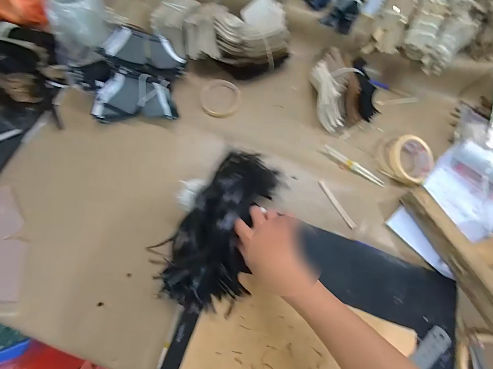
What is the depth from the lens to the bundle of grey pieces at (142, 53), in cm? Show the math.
Opposite edges: (102, 44), (186, 65)
Actual size across the view ≈ 17.0 cm
Size in the image = sqrt((186 - 102)^2 + (65 - 44)^2) = 87 px
Focal length ≈ 260 px
Distance = focal length * actual size / size in the image = 260 * 17.0 / 87 = 50.8 cm
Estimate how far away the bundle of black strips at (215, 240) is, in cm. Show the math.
Opposite edges: (239, 151), (198, 311)
Actual size across the view ≈ 26.8 cm
Size in the image = sqrt((239 - 198)^2 + (311 - 151)^2) = 165 px
Distance = focal length * actual size / size in the image = 260 * 26.8 / 165 = 42.2 cm
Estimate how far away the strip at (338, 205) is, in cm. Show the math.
Opposite edges: (318, 181), (354, 229)
Actual size across the view ≈ 11.2 cm
Size in the image = sqrt((354 - 318)^2 + (229 - 181)^2) = 60 px
Distance = focal length * actual size / size in the image = 260 * 11.2 / 60 = 48.5 cm
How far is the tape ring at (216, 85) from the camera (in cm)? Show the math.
Opposite edges: (199, 97), (240, 97)
Actual size across the view ≈ 8.6 cm
Size in the image = 240 - 199 = 41 px
Distance = focal length * actual size / size in the image = 260 * 8.6 / 41 = 54.5 cm
